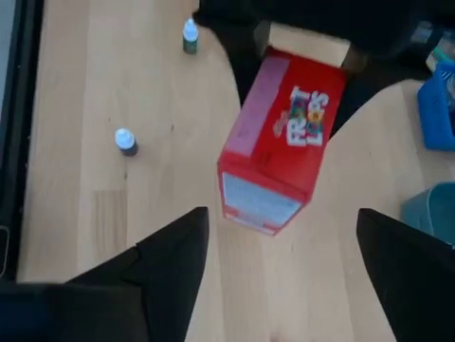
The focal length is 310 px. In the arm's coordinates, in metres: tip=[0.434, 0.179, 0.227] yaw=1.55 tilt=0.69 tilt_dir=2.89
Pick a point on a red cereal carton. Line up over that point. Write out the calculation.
Red cereal carton: pixel (270, 160)
Going straight down, the gripper lands at: (226, 252)
Offset right in the picture ~ -0.003 m
Offset up in the picture ~ 0.028 m
Picture right, in the arm's axes = (cos(yaw), sin(yaw)) = (cos(1.55), sin(1.55)) = (0.021, 1.000)
Picture up, in the arm's axes = (-sin(yaw), cos(yaw)) = (-1.000, 0.021)
Move = offset right * picture right + offset up * picture up = -0.003 * (0.021, 1.000) + 0.028 * (-1.000, 0.021) = (-0.028, -0.002) m
Target = tip + move = (0.434, 0.179) + (-0.028, -0.002) = (0.406, 0.177) m
Length of the move = sqrt((-0.028)**2 + (-0.002)**2) = 0.028 m
Lined up before the move (within 0.02 m)? 0.028 >= 0.02, so no
